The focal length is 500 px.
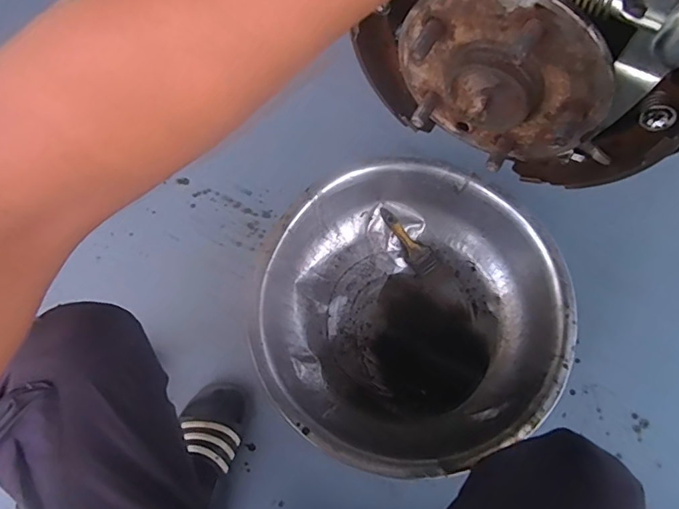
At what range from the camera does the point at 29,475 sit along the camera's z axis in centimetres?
39.0

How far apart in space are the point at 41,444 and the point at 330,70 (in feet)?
2.938

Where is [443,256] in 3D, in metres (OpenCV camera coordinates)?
(0.203, 0.005, 0.969)

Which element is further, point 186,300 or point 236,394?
point 186,300

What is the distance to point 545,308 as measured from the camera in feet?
2.654

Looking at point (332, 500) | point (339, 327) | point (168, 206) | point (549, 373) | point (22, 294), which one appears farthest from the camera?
point (168, 206)

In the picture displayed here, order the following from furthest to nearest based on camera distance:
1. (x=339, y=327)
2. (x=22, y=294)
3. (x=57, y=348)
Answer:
(x=339, y=327) > (x=57, y=348) > (x=22, y=294)

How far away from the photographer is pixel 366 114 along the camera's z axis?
3.452 ft

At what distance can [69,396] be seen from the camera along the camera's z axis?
1.294 feet

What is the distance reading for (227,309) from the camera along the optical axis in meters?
0.948

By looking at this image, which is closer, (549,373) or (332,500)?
(549,373)

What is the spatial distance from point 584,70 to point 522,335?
0.626 metres

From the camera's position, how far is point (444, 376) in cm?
89.6

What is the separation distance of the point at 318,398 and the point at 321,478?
0.131 m

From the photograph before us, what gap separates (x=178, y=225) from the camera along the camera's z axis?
102.8 cm

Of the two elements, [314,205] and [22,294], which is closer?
[22,294]

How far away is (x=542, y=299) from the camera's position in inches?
32.31

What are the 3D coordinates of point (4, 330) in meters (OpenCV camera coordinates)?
(-0.115, 0.026, 0.174)

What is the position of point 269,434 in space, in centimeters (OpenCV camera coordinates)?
(-11.8, 30.5, 84.6)

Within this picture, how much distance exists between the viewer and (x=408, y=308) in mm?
942

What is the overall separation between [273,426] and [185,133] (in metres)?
0.742

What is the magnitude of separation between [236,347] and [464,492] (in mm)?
531

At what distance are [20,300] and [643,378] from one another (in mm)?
1022
